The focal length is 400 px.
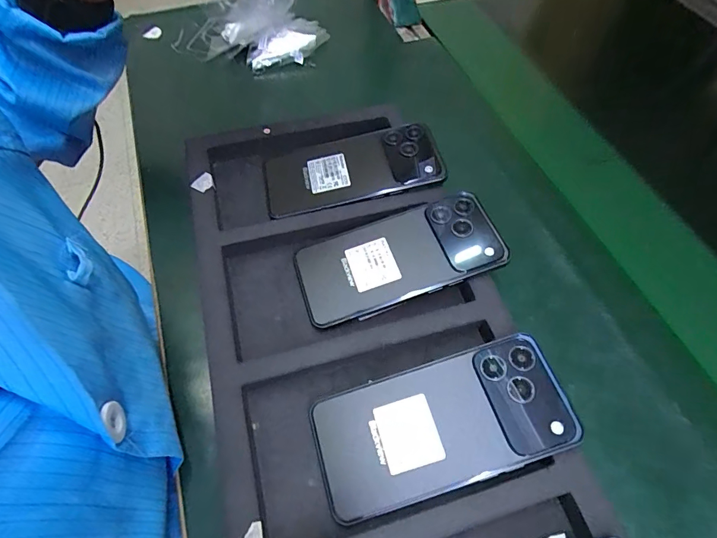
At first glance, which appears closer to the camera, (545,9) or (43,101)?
(43,101)

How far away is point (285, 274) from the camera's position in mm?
333

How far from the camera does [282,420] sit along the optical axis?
27.6 cm

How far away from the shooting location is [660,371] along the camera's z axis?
309 millimetres

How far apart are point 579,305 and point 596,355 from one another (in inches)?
1.73

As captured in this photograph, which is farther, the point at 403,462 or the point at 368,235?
the point at 368,235

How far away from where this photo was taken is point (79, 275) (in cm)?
22.4

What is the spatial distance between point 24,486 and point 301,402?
0.505 feet

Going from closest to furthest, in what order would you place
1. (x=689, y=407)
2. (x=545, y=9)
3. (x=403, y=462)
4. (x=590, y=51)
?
1. (x=403, y=462)
2. (x=689, y=407)
3. (x=545, y=9)
4. (x=590, y=51)

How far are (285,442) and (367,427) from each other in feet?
0.186

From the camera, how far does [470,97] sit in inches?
19.67

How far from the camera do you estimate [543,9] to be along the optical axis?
72.0 cm

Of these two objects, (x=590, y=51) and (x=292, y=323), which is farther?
(x=590, y=51)

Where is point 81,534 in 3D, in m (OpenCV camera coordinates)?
(-0.120, 0.115, 0.174)

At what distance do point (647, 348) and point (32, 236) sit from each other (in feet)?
1.391

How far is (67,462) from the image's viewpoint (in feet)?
0.550

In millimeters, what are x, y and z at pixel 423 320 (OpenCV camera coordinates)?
(48, 38, 297)

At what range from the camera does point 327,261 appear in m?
0.330

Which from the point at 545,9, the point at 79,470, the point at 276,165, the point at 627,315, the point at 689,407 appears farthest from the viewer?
the point at 545,9

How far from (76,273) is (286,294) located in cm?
14.4

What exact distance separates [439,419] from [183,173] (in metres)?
0.418

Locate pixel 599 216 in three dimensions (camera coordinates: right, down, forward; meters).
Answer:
(0.259, -0.056, 0.429)

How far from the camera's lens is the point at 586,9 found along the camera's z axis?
754 mm
